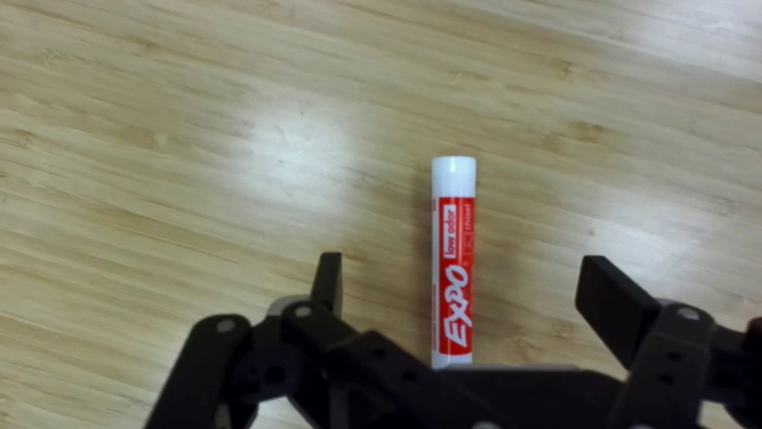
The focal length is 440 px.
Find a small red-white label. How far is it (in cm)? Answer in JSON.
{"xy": [456, 207], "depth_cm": 17.3}
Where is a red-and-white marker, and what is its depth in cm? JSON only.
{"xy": [453, 168], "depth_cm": 17.3}
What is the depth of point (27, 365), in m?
0.200
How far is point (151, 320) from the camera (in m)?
0.198
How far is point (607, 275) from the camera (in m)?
0.141
